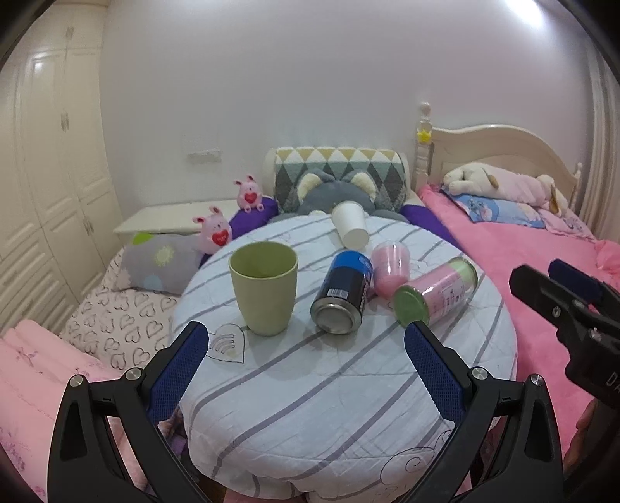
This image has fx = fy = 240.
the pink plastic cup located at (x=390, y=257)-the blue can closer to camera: the blue can
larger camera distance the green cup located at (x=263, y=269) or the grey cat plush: the grey cat plush
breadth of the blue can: 0.057 meters
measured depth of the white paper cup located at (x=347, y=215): 0.462 meters
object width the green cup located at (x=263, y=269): 0.069 meters
